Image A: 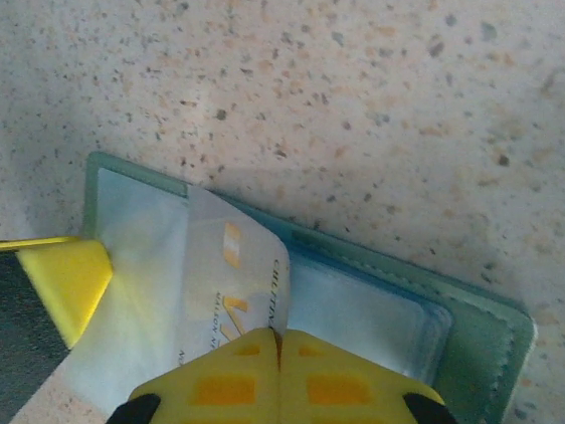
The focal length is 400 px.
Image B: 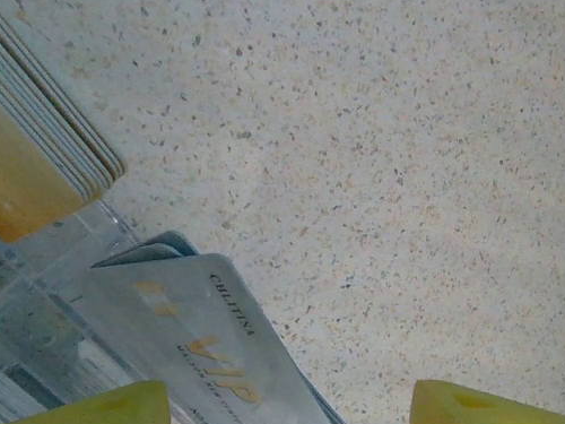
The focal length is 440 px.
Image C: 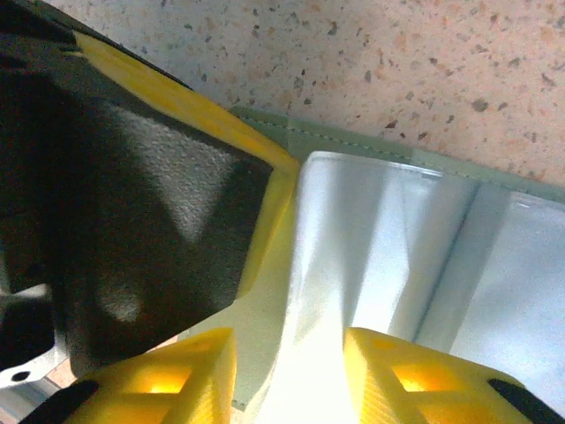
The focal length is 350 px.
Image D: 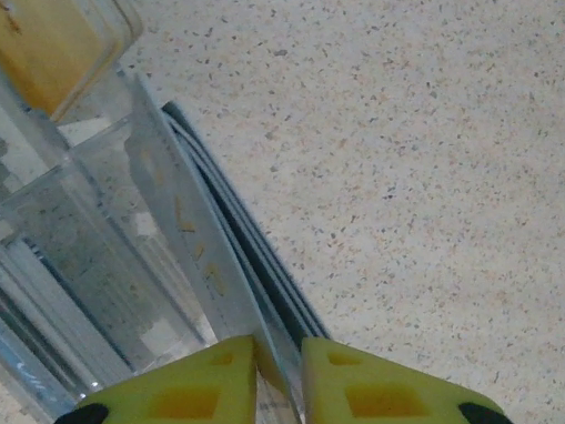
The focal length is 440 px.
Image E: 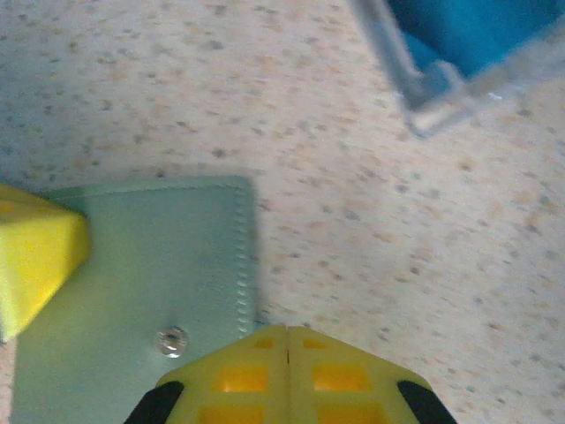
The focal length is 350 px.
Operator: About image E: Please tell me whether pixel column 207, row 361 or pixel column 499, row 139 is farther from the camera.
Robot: Pixel column 499, row 139, I'd say.
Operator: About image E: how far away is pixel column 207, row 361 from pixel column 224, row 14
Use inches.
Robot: 4.3 inches or so.
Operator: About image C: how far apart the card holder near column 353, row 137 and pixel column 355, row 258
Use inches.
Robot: Close to 1.5 inches.
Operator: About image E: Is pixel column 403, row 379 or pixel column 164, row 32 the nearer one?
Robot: Should be pixel column 403, row 379.
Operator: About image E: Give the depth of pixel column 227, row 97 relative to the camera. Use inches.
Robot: That's 4.7 inches.
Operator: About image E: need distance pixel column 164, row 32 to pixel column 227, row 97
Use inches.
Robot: roughly 1.3 inches
